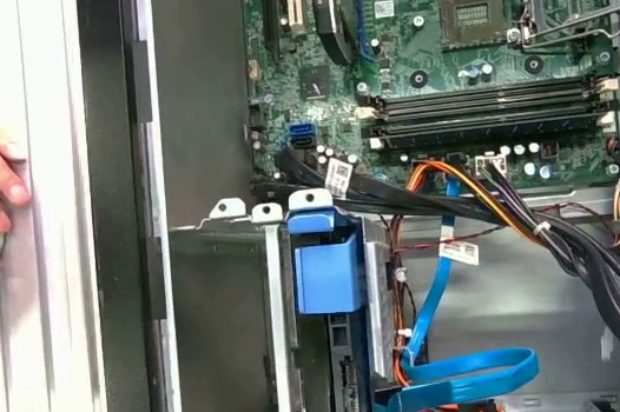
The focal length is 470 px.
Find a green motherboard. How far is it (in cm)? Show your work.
Pixel: (433, 28)
Edge pixels: (250, 79), (564, 79)
Apparent span = 564 - 250 = 314 px
Real span ≈ 21.4 cm
Distance = focal length * real span / apparent span = 470 * 21.4 / 314 = 32.0 cm
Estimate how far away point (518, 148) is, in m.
0.297
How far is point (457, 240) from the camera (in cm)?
27.2
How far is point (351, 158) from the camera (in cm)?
31.6
